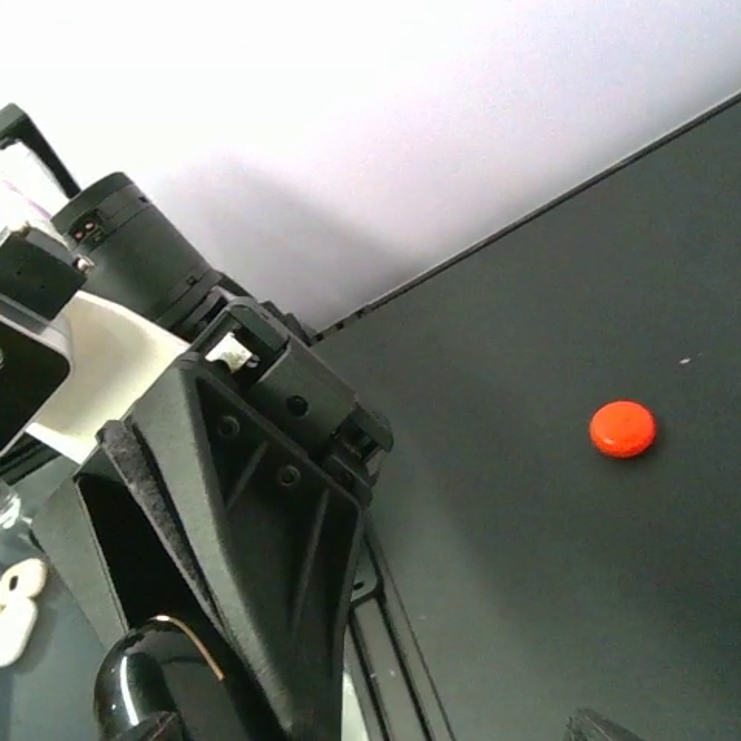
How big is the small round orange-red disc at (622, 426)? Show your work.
True size ≈ 4.8 cm
Endpoints: (622, 400), (622, 457)
Apparent size = 457 − 400 = 57 px
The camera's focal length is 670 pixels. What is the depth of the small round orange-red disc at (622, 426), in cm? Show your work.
Depth = focal length × true size ÷ apparent size = 670 × 4.8 ÷ 57 = 56.4 cm
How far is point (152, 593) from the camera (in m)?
0.154
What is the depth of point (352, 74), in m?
0.680
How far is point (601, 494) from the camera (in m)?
0.527
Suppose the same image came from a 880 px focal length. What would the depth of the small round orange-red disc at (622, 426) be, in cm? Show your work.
Depth = focal length × true size ÷ apparent size = 880 × 4.8 ÷ 57 = 74.1 cm
